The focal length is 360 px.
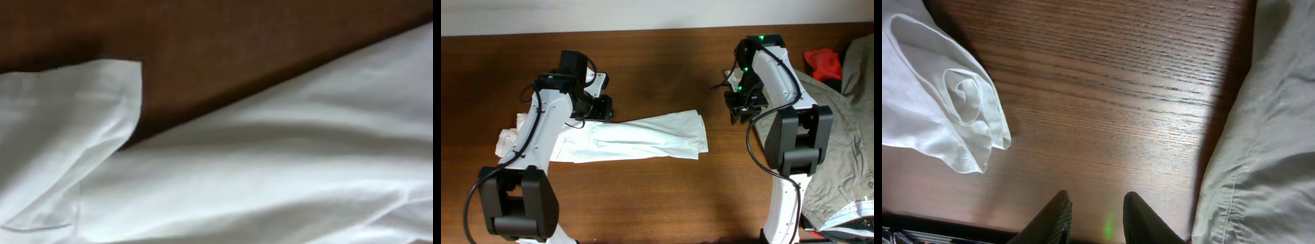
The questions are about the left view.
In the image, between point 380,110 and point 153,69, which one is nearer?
point 153,69

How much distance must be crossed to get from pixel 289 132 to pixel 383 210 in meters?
0.094

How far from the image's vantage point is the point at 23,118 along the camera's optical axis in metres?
0.163

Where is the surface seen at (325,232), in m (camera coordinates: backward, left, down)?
(-0.243, -0.072, 0.074)

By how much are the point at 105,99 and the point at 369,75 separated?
6.43 inches

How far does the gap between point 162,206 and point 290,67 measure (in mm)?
111

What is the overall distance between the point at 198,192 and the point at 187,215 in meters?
0.016

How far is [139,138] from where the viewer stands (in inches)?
7.82

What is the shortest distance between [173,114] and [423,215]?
0.645 feet

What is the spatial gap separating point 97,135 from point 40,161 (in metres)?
0.029

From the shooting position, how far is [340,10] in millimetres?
225

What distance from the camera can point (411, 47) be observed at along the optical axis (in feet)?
0.798

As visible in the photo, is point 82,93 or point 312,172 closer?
point 82,93

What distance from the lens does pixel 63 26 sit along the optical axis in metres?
0.180

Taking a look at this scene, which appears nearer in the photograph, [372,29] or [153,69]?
[153,69]

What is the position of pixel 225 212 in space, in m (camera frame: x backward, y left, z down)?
(-0.217, -0.005, 0.055)

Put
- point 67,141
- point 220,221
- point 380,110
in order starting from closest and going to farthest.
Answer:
point 67,141, point 220,221, point 380,110

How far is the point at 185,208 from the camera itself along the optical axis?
0.669 feet

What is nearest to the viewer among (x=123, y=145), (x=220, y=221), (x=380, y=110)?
(x=123, y=145)

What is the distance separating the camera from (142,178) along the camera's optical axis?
0.188 m

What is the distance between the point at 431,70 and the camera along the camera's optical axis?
250 millimetres

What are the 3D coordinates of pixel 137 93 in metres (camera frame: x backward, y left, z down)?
(-0.188, 0.042, -0.015)

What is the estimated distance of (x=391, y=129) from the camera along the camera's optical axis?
0.811 feet
